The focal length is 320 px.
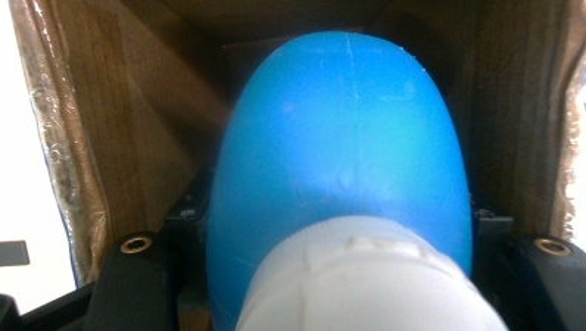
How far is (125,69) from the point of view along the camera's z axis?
84mm

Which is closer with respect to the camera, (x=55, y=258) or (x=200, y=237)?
(x=200, y=237)

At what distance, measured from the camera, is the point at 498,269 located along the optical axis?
0.253 feet

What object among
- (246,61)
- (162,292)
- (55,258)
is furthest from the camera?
(55,258)

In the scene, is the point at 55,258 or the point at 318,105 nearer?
the point at 318,105

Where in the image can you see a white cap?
[361,278]

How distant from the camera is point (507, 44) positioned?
0.077 metres

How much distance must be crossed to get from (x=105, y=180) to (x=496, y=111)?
10.0cm

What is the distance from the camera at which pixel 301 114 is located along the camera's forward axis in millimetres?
69

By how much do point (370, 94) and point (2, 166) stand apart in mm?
298

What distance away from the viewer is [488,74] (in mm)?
86

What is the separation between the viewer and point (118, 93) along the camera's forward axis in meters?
0.080

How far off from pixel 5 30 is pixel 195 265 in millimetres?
260

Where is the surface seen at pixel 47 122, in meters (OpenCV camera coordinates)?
(-0.047, -0.008, 0.060)

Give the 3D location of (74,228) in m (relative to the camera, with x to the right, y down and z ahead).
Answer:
(-0.046, 0.013, 0.067)

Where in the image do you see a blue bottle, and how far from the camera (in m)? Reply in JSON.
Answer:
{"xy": [346, 162], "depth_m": 0.067}

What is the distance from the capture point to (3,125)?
9.32 inches

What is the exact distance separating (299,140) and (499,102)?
0.183 ft

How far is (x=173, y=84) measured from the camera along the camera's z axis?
10.0 centimetres
